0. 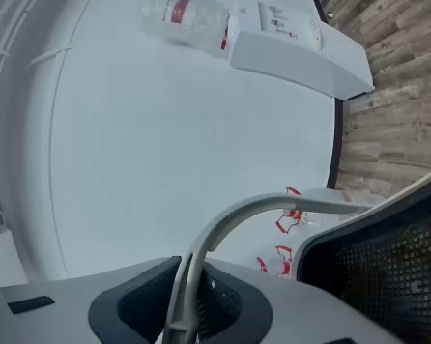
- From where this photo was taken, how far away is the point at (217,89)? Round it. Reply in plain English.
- 0.77 metres from the camera.
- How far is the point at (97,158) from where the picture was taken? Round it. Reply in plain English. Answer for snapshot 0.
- 0.72 metres, roughly.
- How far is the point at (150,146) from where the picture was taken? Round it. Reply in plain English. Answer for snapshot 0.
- The point at (150,146) sits about 0.75 metres away.
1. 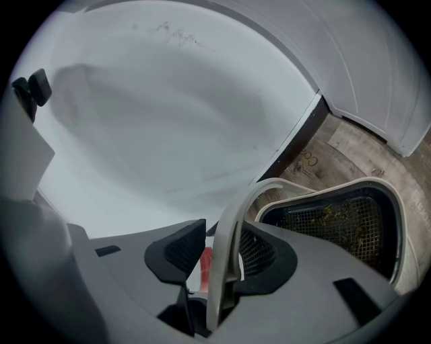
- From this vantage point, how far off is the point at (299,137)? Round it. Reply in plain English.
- Approximately 0.26 metres.
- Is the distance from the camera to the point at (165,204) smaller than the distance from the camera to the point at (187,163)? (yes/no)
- No
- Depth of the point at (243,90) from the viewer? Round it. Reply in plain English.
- Somewhere near 0.19 metres.
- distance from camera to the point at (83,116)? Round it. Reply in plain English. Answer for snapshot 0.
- It's roughly 0.69 metres from the lens.
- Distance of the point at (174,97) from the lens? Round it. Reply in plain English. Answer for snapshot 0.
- The point at (174,97) sits about 0.75 metres away.
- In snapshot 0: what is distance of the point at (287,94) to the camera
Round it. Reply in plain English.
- I'd say 0.81 metres.
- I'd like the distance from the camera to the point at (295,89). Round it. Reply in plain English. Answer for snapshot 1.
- It's about 0.18 metres away.
